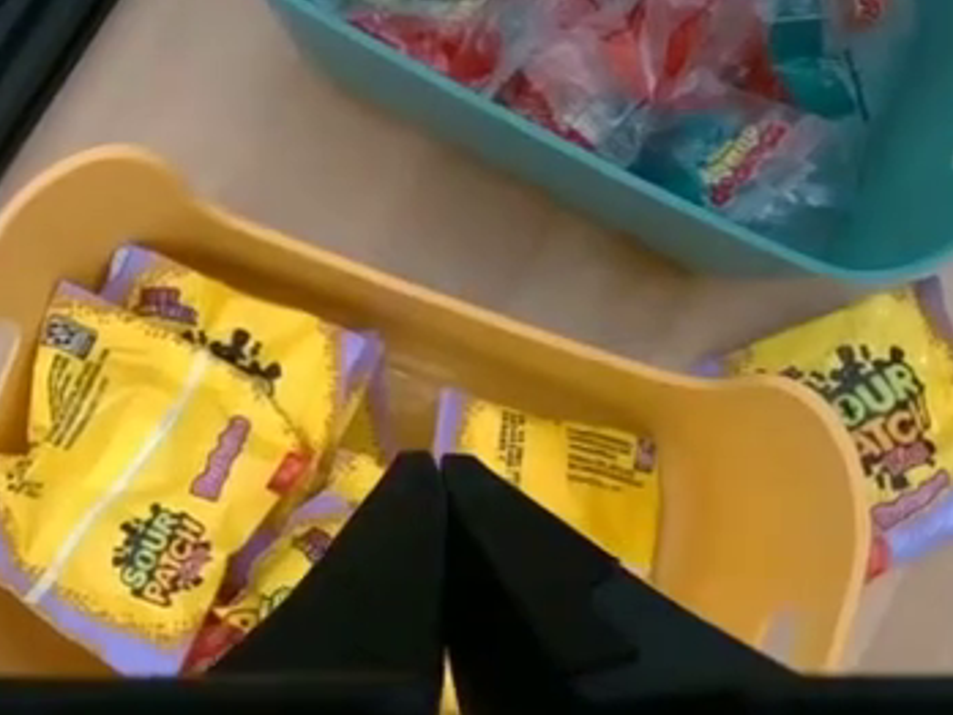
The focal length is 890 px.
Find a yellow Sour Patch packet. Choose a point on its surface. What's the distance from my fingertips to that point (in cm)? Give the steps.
Where the fingertips would meet: at (458, 492), depth ~ 11.0 cm
Yellow Sour Patch packet: at (110, 517), depth ~ 21.5 cm
Ahead = object depth - fingertip depth = 21.5 - 11.0 = 10.5 cm
Right of the fingertips ~ -7.5 cm
Down from the fingertips ~ 2.5 cm
Distance = sqrt(ahead**2 + right**2 + down**2) = sqrt(10.5**2 + (-7.5)**2 + 2.5**2) = 13.1 cm
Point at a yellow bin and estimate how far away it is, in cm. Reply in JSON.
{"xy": [760, 563], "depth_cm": 21.6}
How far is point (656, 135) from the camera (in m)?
0.24
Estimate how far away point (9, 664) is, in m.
0.22
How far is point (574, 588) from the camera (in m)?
0.07
